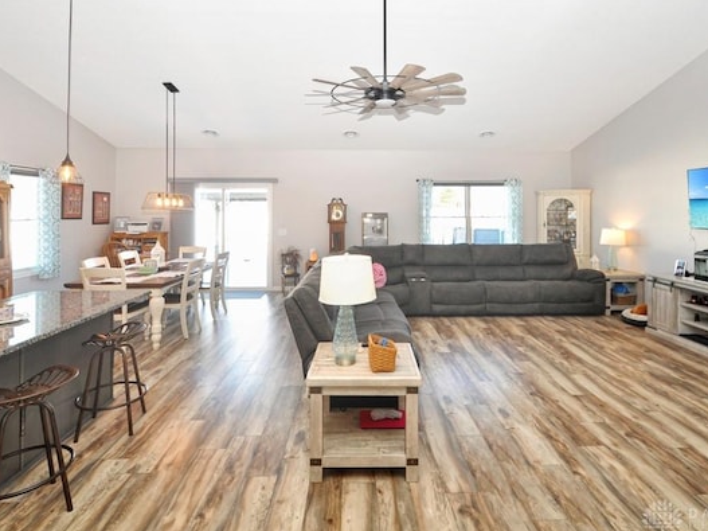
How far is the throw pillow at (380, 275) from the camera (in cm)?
514.1
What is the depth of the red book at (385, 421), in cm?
253.3
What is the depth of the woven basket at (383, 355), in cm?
223.8
